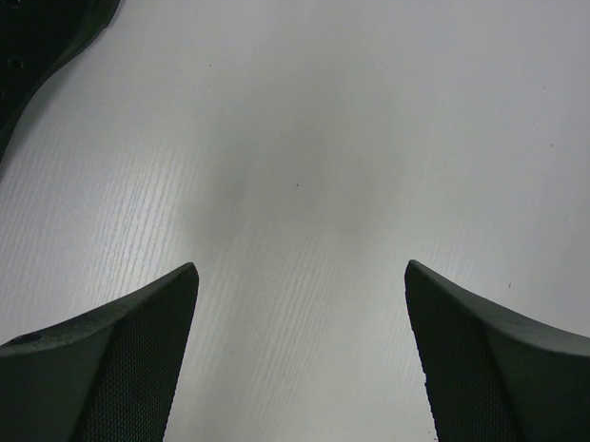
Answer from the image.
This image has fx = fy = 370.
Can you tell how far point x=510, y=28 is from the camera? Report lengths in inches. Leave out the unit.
12.7

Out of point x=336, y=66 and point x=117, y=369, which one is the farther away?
point x=336, y=66

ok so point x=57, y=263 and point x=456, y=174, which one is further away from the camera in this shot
point x=456, y=174

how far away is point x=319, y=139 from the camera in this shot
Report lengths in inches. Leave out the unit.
11.4

